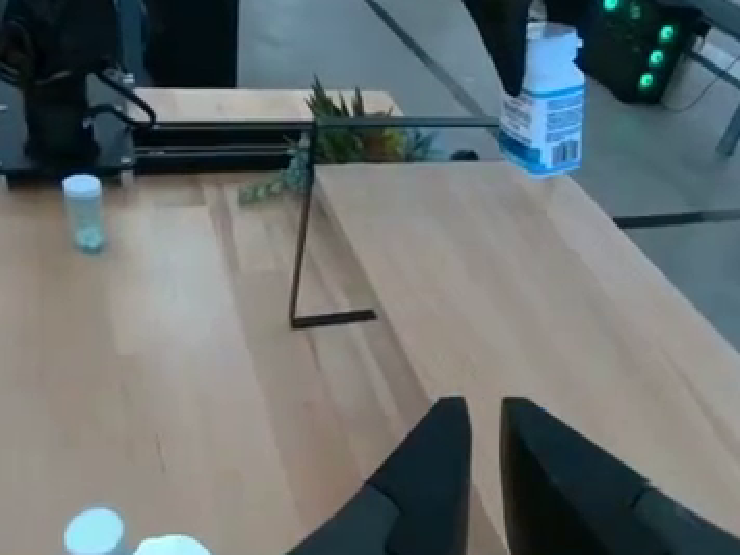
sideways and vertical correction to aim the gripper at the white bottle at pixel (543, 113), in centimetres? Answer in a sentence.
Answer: Move 6.6 cm to the right and 2.9 cm up.
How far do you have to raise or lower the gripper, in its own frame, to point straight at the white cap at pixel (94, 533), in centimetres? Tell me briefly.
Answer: Target offset 15.6 cm down.
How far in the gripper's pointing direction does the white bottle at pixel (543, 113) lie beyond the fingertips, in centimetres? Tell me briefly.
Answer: Roughly 32.4 cm.
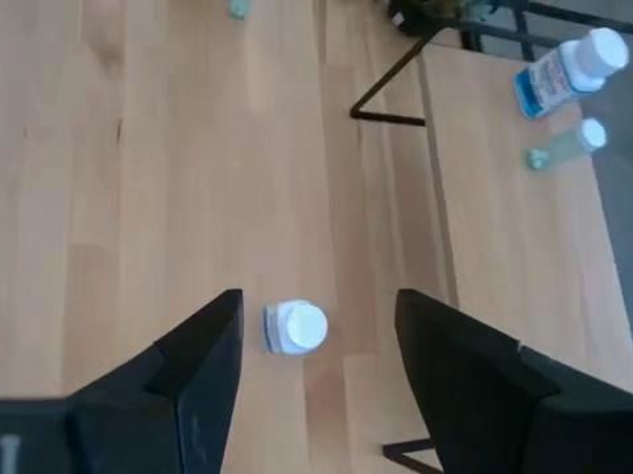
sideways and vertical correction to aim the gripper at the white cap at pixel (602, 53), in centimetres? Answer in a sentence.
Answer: Move 26.7 cm to the right and 7.3 cm up.
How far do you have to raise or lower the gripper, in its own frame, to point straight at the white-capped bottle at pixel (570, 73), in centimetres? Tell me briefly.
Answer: Target offset 5.8 cm up.
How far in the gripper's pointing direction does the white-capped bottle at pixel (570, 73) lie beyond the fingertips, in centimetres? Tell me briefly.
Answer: Roughly 31.1 cm.
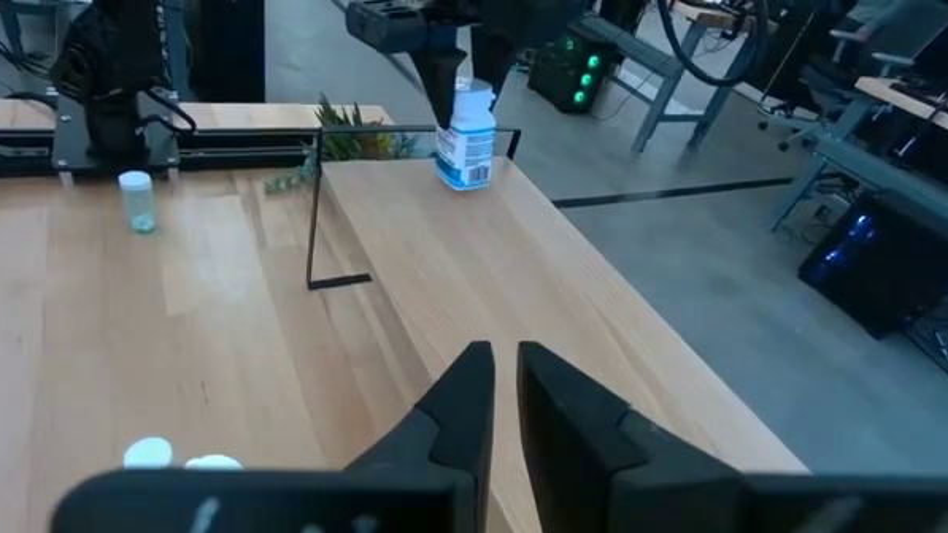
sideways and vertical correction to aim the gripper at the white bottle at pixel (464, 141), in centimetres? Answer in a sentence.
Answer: Move 0.0 cm to the left and 1.4 cm up.
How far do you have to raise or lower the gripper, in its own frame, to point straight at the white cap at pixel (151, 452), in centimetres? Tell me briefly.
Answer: Target offset 15.3 cm down.
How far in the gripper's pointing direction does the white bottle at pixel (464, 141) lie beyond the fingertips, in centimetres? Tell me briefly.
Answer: Roughly 34.4 cm.
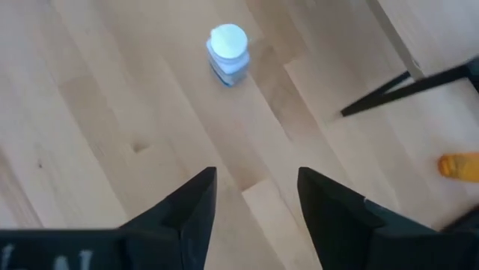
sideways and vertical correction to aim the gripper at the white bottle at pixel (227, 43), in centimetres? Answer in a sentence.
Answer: Move 2.3 cm to the left and 5.4 cm up.
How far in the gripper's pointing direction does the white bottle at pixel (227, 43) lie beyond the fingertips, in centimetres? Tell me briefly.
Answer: Roughly 17.4 cm.
